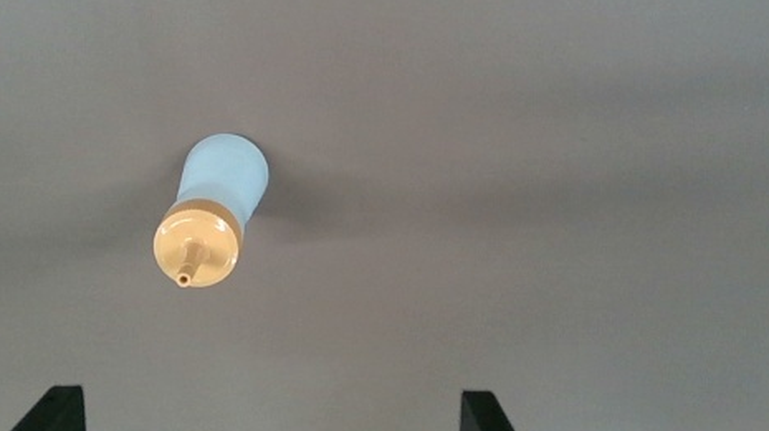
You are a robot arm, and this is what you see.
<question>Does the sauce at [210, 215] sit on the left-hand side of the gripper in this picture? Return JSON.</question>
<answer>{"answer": true}</answer>
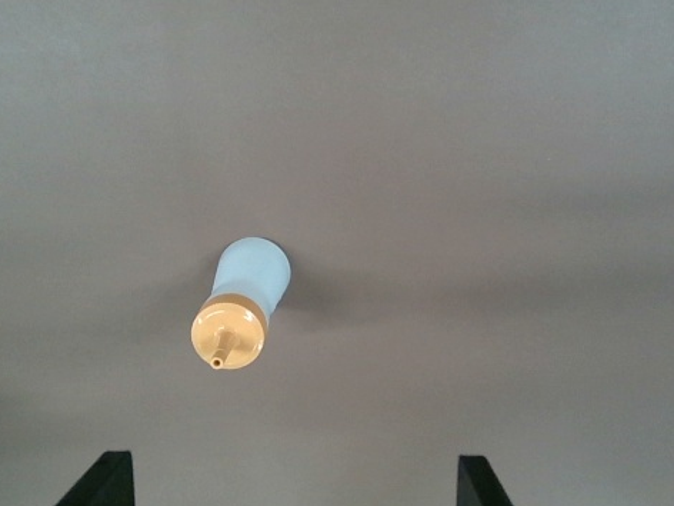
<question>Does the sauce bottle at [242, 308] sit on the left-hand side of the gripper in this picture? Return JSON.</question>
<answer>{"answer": true}</answer>
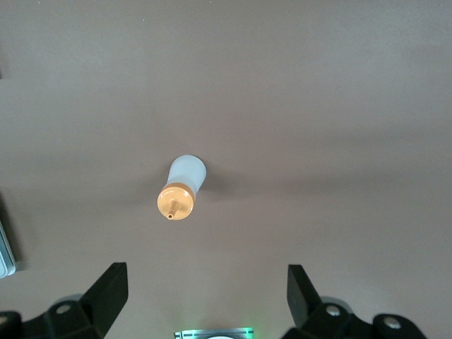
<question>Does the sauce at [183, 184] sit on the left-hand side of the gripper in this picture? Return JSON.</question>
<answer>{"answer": true}</answer>
